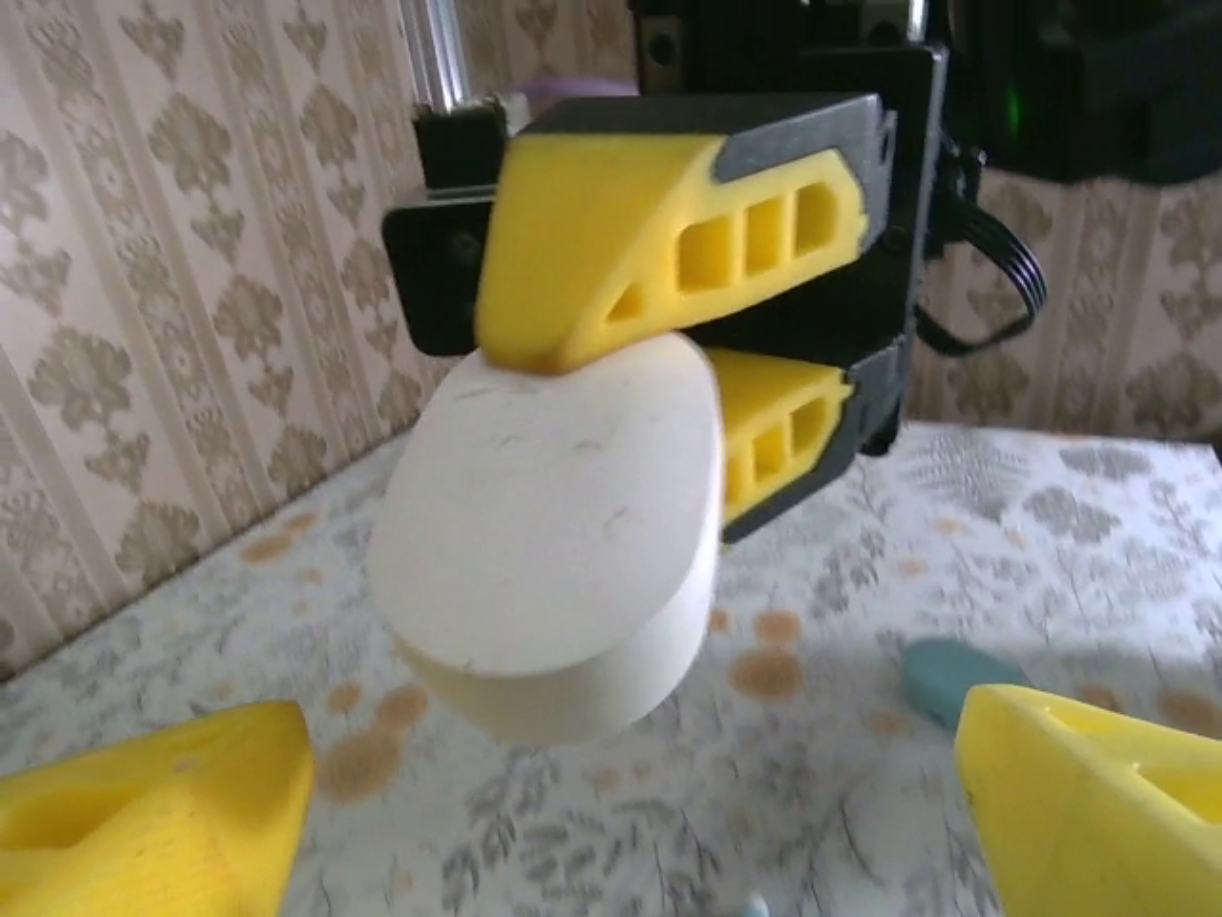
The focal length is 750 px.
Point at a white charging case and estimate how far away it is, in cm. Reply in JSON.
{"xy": [541, 562], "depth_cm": 7.8}
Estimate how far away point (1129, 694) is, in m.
0.367
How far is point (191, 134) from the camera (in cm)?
56.2
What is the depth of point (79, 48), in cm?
49.0
